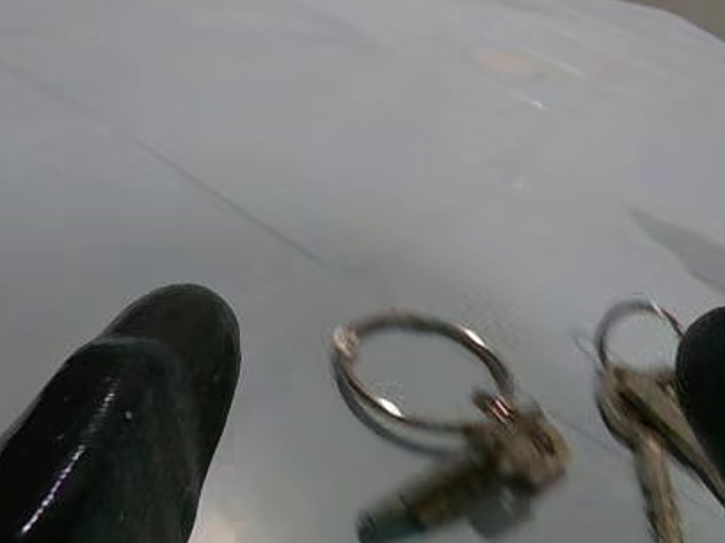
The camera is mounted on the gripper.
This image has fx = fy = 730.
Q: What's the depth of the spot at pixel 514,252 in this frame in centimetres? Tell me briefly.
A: Roughly 23.4 centimetres from the viewpoint.
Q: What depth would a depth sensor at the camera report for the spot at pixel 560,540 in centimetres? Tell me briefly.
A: About 13.7 centimetres.
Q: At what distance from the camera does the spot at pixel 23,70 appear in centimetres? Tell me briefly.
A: Close to 27.6 centimetres.
